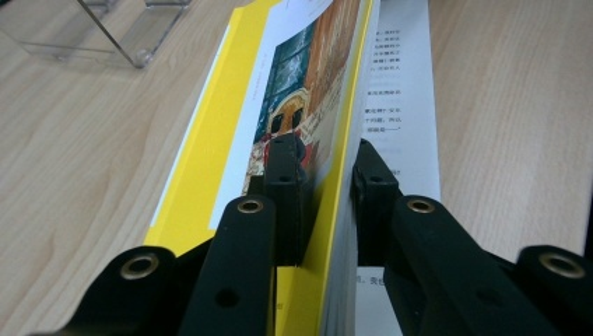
When the spot at pixel <519, 84> and the spot at pixel <161, 101> are compared by camera distance, the farther is the spot at pixel <161, 101>.
The spot at pixel <519, 84> and the spot at pixel <491, 186> are 7 cm apart.
Looking at the spot at pixel <209, 184> and the spot at pixel <204, 100>, the camera sits closer to the spot at pixel <209, 184>.
The scene depth at the spot at pixel <179, 128> is 21 cm.
Taking the spot at pixel <491, 186> as the reference, the spot at pixel <120, 133> is farther away by 7 cm.
